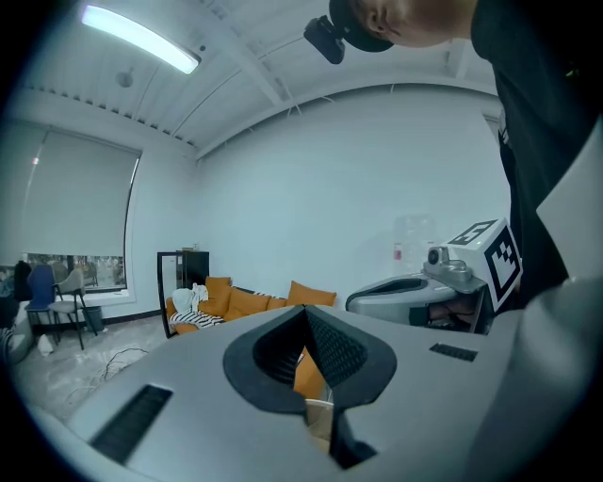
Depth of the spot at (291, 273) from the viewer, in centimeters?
133.8 centimeters

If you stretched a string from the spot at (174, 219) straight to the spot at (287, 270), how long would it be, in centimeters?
228.0 centimeters

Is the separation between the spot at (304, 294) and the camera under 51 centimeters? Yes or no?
No

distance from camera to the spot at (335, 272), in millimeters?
1166 millimeters

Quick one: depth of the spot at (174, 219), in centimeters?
200.7 centimeters

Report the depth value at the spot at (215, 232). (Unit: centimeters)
190.1 centimeters

